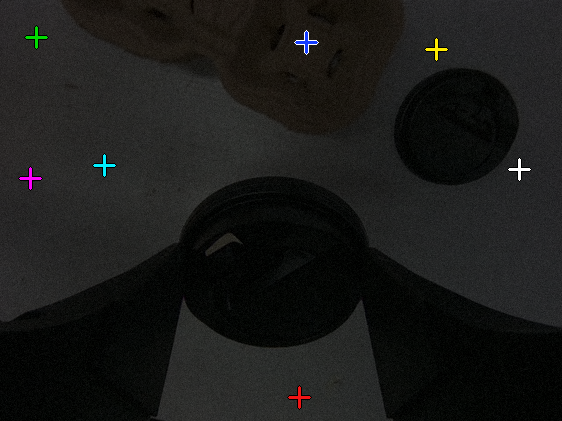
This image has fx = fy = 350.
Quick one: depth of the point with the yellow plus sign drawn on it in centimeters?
~26.0 cm
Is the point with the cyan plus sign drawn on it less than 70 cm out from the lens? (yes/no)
yes
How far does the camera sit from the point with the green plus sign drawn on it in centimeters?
~28.9 cm
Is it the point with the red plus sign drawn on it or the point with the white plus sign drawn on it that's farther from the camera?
the point with the red plus sign drawn on it
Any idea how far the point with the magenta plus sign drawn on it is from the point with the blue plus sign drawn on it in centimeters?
~28.3 cm
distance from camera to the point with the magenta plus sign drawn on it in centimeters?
~32.6 cm
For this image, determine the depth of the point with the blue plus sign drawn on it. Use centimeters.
~24.8 cm
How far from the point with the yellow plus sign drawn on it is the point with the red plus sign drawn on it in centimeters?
~35.1 cm
